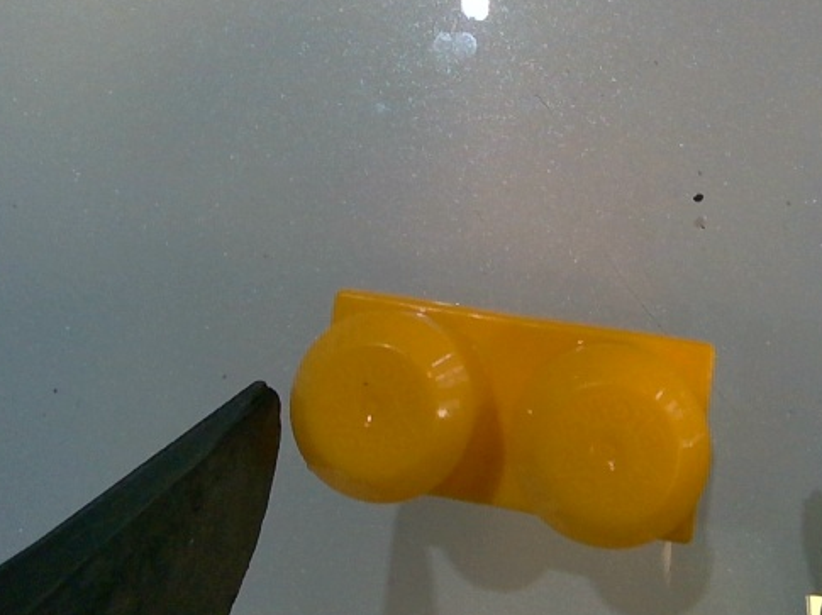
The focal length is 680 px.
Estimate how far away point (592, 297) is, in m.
0.15
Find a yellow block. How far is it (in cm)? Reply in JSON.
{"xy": [502, 421], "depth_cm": 10.0}
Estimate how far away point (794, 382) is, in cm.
13.9
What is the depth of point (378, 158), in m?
0.16
